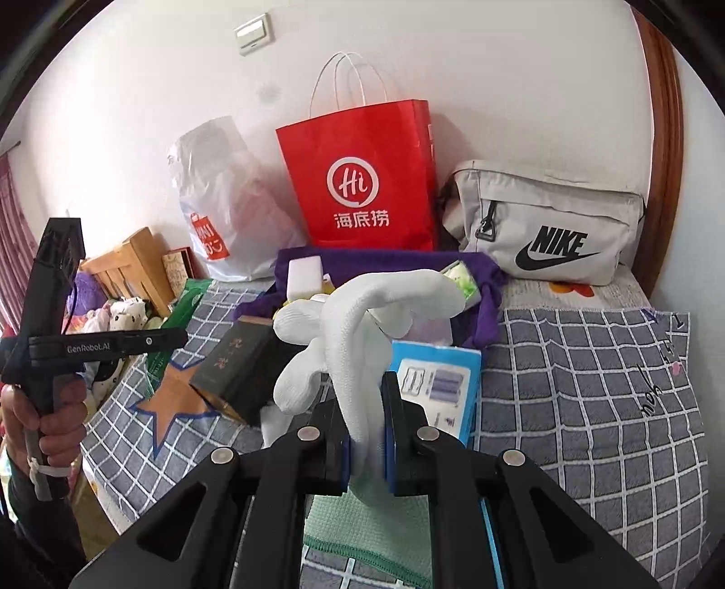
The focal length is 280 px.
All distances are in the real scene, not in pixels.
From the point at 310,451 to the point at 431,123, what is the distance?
0.490m

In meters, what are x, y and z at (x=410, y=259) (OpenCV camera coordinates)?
(0.068, -0.078, 0.441)

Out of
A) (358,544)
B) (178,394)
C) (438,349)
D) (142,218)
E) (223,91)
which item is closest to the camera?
(358,544)

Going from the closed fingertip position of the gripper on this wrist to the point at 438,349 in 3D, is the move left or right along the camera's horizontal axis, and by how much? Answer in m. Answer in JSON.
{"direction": "right", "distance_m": 0.064}

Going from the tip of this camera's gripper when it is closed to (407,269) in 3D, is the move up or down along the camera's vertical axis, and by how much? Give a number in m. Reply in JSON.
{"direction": "up", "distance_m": 0.100}

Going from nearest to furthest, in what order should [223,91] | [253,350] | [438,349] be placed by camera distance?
[438,349] → [253,350] → [223,91]

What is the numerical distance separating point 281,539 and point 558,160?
0.584 m

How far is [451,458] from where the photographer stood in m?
0.068

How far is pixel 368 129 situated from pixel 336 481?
1.336 feet

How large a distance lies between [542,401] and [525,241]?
0.756 ft

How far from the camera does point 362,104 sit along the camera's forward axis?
410mm

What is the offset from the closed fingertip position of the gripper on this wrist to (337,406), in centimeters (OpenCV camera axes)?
(-1.2, -0.1, -3.2)

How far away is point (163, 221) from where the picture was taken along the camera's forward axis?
73.9 centimetres

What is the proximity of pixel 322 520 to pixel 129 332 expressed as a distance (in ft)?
0.578

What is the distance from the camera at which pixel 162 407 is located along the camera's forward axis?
1.029 ft

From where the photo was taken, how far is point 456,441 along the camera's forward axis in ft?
0.248

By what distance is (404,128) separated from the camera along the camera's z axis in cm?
32.7

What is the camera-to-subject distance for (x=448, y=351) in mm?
247

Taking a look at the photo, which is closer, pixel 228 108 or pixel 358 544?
pixel 358 544

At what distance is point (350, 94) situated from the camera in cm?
40.1

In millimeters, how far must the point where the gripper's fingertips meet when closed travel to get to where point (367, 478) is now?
46

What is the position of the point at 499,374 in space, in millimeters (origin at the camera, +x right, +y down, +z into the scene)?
(144, 72, 279)

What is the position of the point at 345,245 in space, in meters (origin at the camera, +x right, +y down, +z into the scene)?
(-0.041, -0.112, 0.487)

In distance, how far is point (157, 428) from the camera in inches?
11.21

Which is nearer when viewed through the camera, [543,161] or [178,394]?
[178,394]

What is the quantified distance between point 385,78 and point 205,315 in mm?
548

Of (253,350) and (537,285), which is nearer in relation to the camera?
(253,350)
